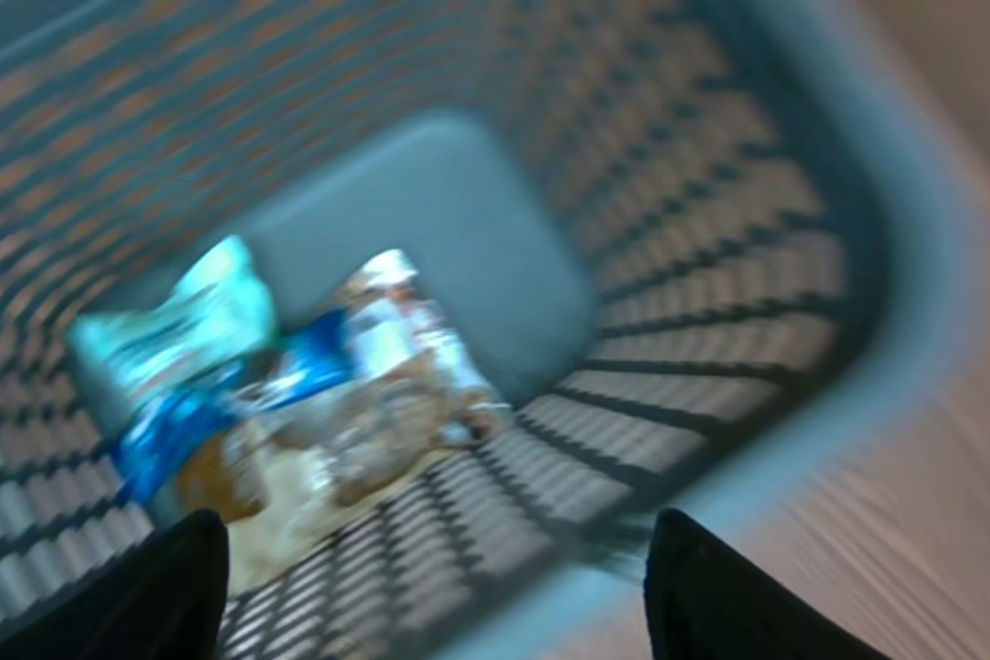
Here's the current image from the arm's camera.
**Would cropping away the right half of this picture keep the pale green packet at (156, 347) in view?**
Yes

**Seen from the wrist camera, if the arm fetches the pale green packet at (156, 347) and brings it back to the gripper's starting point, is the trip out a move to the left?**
Yes

